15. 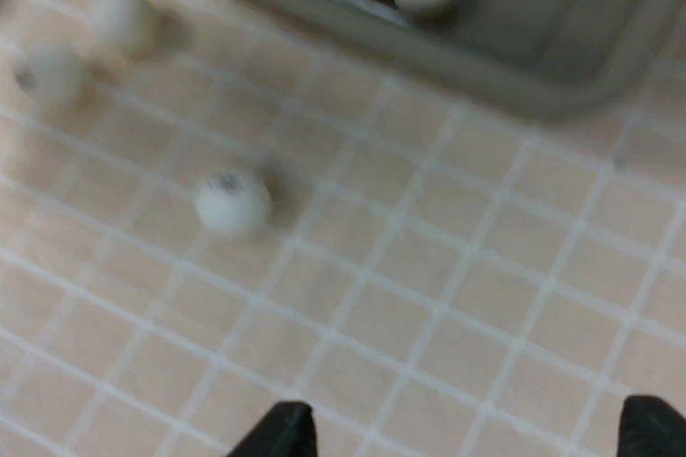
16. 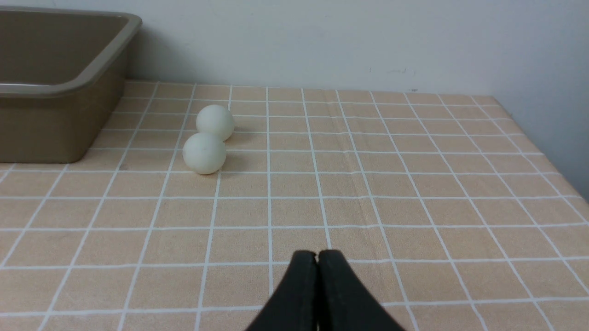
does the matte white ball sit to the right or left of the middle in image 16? Left.
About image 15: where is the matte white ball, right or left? Left.
